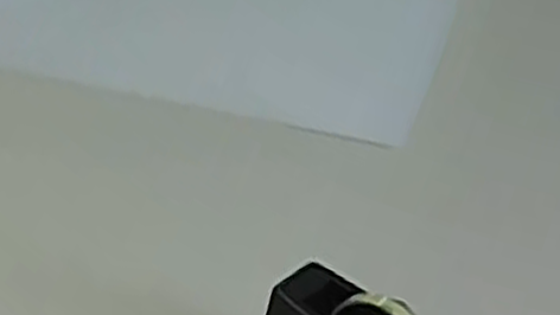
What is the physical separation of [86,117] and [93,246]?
0.21 metres

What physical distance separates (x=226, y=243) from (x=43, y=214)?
0.23 meters

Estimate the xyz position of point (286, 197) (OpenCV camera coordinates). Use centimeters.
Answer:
(0.6, 4.3, 101.5)

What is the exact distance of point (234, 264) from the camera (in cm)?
111.2

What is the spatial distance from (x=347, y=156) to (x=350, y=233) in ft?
0.34

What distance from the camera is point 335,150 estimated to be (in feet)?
3.24

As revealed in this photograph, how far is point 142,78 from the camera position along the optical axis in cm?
164.6

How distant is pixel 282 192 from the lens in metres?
1.00

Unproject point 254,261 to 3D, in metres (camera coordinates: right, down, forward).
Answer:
(-0.030, 0.122, 1.102)

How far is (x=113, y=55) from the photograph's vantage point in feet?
5.37

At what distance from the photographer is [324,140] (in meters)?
0.97

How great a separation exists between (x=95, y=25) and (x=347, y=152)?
737 mm

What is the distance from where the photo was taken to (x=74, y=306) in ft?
2.27

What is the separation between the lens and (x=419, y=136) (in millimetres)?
1233

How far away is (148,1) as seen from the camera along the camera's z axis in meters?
1.49

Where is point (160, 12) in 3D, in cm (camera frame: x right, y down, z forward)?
(-18.8, -22.9, 147.6)
